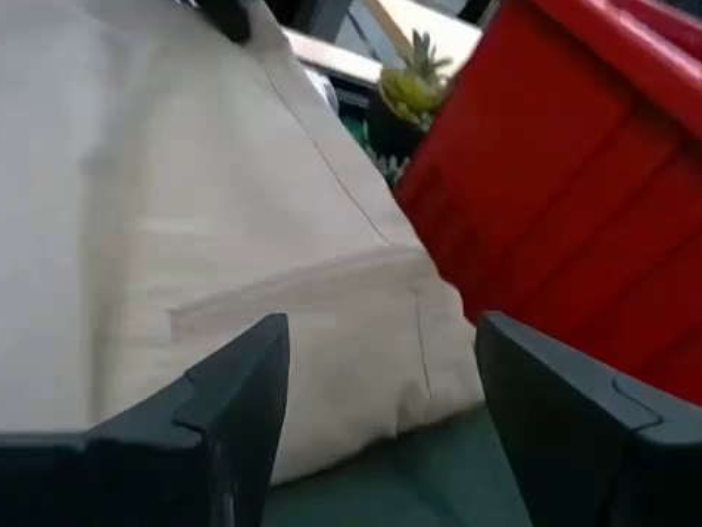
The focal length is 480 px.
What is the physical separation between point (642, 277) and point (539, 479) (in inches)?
7.34

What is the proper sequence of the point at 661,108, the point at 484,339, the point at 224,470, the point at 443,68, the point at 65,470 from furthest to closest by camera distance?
the point at 443,68, the point at 661,108, the point at 484,339, the point at 224,470, the point at 65,470

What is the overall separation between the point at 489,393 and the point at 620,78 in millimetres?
205

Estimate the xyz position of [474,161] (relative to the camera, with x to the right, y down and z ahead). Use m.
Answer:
(0.085, -0.071, 0.334)

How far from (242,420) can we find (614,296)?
22.8 centimetres

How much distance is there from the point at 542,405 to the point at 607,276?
194 mm

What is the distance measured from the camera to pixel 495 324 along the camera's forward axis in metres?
0.097

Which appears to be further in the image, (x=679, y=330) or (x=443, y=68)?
(x=443, y=68)

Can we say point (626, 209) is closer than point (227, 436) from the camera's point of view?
No

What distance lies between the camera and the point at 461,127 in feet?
1.135

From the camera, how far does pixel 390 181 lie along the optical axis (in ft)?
1.516

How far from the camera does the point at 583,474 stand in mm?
69

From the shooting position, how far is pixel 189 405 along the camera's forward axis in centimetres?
6.4

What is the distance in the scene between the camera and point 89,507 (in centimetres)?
3.6

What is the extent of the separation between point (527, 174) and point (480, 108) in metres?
0.065

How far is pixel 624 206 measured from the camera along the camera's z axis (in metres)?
0.237

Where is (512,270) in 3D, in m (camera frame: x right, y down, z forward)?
(0.101, 0.004, 0.302)

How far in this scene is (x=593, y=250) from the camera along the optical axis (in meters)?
0.252

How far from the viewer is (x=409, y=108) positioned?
0.454m

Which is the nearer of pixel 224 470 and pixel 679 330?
pixel 224 470

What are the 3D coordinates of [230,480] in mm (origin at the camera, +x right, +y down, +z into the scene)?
(-17, 30, 66)

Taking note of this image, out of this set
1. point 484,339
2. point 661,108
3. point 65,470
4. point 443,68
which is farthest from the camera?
point 443,68

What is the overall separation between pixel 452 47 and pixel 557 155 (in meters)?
0.600
